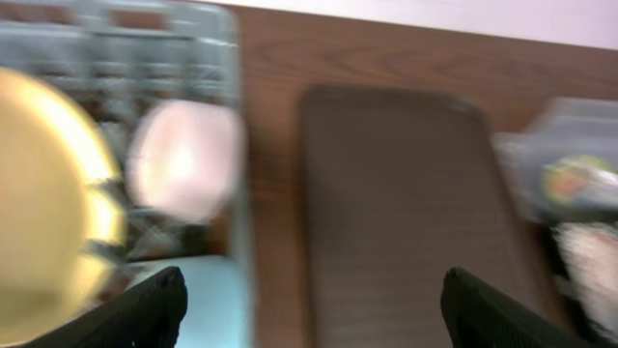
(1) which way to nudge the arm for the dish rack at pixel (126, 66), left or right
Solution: left
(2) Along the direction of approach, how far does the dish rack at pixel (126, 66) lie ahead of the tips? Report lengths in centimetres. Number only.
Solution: 32.9
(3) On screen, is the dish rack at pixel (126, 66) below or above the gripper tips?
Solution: above
